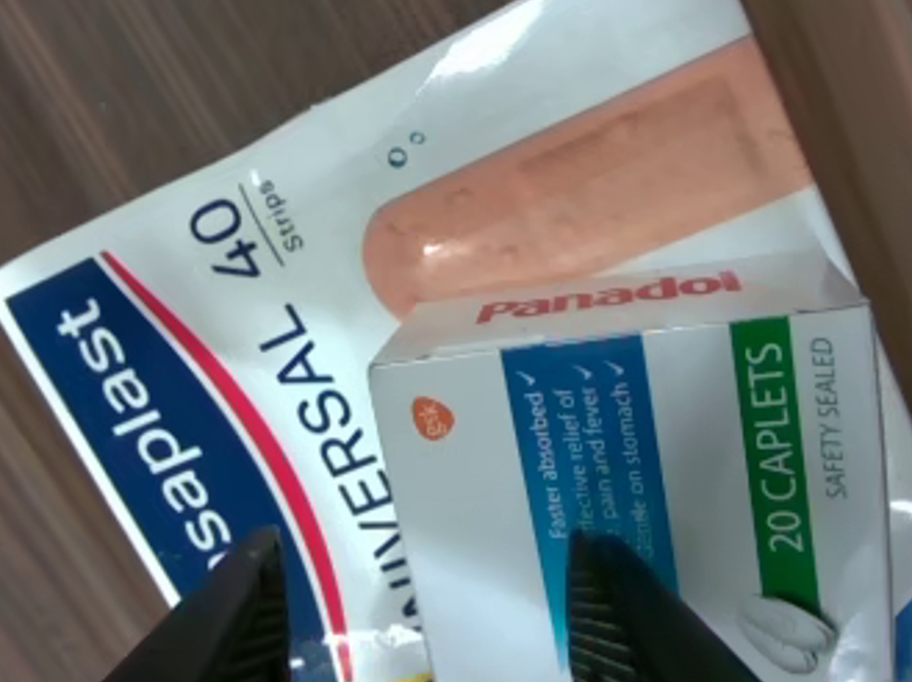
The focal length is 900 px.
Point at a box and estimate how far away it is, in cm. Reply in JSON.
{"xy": [641, 408], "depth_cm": 8.4}
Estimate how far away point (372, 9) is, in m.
0.14
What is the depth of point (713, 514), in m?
0.08
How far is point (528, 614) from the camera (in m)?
0.09
